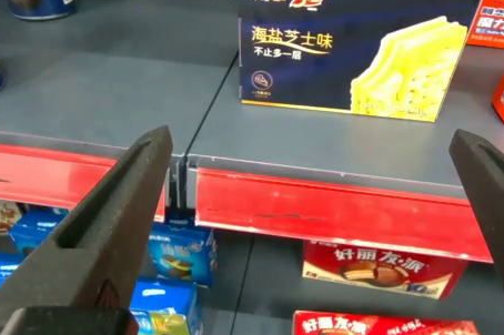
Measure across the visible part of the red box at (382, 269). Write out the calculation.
Actual size ≈ 26.5 cm
Opposite edges: (304, 258), (457, 280)
Apparent size = sqrt((457 - 304)^2 + (280 - 258)^2) = 155 px
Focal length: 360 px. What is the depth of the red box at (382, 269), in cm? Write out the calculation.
Depth = focal length * actual size / apparent size = 360 * 26.5 / 155 = 61.5 cm
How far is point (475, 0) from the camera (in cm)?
25.7
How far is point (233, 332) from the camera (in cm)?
59.9
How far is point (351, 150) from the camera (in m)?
0.281
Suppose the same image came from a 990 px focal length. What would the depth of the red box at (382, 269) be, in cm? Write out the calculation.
Depth = focal length * actual size / apparent size = 990 * 26.5 / 155 = 169.3 cm
